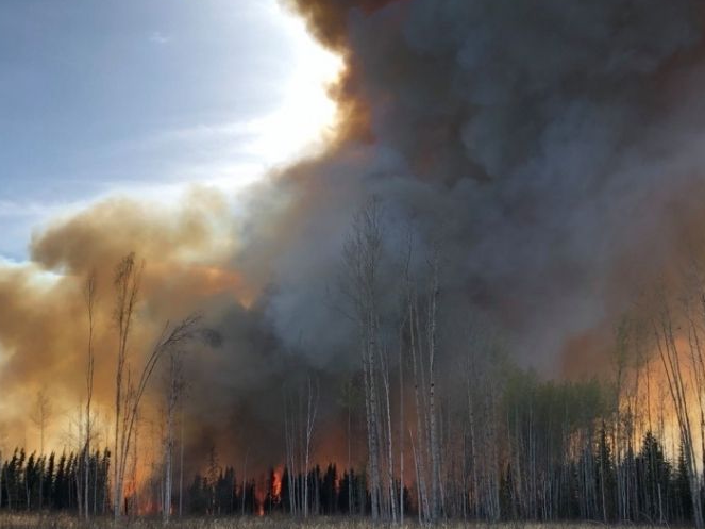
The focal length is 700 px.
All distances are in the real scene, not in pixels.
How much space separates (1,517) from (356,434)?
3823 centimetres

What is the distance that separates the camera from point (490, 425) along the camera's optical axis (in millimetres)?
38333

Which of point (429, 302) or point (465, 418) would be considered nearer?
point (429, 302)

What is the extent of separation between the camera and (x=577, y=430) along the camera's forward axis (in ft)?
156

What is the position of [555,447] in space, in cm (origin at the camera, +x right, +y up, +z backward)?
(1391, -1258, -4861)

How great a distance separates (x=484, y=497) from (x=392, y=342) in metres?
10.7

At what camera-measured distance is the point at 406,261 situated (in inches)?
1052

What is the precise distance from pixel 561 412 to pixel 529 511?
7338 mm

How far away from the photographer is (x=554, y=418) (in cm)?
4562

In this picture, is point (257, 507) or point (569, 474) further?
point (257, 507)

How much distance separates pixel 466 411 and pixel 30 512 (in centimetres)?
2845

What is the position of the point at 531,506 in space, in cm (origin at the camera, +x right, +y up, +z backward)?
(1025, -1389, -4058)

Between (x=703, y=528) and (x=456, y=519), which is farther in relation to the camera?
(x=456, y=519)

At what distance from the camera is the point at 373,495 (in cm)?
2312

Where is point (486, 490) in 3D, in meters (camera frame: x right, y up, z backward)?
(7.21, -12.17, -38.00)

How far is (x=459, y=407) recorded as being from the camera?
44.9 meters

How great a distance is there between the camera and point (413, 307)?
3015 cm

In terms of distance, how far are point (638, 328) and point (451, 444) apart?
646 inches

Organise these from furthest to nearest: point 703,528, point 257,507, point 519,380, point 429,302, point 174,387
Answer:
point 257,507, point 519,380, point 174,387, point 429,302, point 703,528

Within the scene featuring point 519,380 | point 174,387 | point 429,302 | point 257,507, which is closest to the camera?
point 429,302

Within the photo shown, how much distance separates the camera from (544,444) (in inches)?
1872

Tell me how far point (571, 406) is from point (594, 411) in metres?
1.65

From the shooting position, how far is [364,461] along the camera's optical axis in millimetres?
53584
